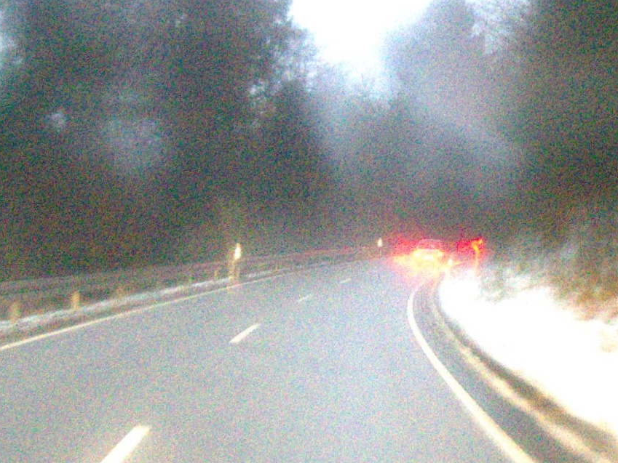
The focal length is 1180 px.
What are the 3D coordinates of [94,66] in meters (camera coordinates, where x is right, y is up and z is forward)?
(-8.27, 6.09, 45.78)

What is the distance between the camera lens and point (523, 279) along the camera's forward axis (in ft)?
90.6

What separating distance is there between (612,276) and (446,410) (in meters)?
9.61

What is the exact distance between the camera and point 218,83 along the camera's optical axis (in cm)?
5992

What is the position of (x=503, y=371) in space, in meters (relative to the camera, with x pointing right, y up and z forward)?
(2.33, -1.60, 14.01)

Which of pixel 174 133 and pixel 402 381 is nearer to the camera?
pixel 402 381

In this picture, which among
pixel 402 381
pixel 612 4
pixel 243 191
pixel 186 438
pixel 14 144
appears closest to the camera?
pixel 186 438

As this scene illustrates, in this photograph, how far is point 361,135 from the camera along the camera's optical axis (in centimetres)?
7549

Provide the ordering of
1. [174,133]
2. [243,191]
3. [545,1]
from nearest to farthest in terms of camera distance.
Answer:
1. [545,1]
2. [174,133]
3. [243,191]

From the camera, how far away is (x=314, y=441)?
894cm

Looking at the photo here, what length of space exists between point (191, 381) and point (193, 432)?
3.28 meters

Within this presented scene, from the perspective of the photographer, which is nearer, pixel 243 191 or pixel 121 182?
pixel 121 182

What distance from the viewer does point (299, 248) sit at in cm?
7638

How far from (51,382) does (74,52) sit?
3216 cm

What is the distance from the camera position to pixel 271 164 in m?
69.4

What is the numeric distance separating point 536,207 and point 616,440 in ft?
76.2

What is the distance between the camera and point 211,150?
182 feet

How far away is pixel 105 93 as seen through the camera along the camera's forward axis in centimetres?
4459

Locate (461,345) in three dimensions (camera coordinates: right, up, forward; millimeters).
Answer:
(2290, -1632, 17532)

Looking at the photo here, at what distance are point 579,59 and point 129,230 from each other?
61.7ft

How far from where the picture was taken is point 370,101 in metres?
74.8

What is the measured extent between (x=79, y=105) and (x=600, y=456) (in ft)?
126

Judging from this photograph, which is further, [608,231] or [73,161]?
[73,161]
